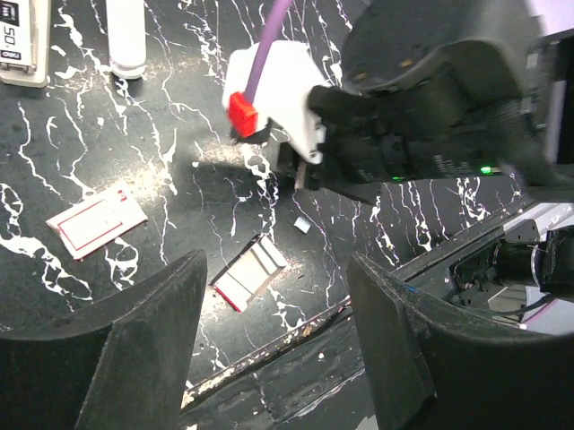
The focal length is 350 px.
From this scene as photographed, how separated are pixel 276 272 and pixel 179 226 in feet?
0.358

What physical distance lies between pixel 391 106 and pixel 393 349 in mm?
112

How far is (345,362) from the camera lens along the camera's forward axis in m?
0.400

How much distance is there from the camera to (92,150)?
0.307m

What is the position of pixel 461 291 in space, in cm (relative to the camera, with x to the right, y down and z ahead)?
(24.9, 10.2, 48.0)

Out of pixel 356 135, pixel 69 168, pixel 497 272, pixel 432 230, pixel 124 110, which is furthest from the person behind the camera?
pixel 497 272

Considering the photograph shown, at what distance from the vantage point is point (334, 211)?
406mm

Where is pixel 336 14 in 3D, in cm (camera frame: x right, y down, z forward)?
(6.9, -25.0, 42.8)

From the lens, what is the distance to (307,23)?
16.11 inches

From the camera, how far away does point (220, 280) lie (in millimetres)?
340

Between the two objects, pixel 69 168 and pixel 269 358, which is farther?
pixel 269 358

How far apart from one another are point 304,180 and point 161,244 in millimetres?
159

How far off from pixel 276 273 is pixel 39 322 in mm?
211

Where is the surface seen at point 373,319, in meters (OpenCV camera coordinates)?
(0.030, 0.032, 0.111)

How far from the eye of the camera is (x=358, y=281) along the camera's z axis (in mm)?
131

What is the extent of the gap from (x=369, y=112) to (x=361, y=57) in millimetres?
83

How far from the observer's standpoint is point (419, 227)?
457 mm

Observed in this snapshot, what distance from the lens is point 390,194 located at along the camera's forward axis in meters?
0.441

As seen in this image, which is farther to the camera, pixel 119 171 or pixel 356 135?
pixel 119 171

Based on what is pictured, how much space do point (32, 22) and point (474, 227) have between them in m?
0.550

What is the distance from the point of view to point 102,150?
1.019 ft

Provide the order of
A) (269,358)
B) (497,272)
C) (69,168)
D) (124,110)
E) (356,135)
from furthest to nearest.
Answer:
(497,272) → (269,358) → (124,110) → (69,168) → (356,135)
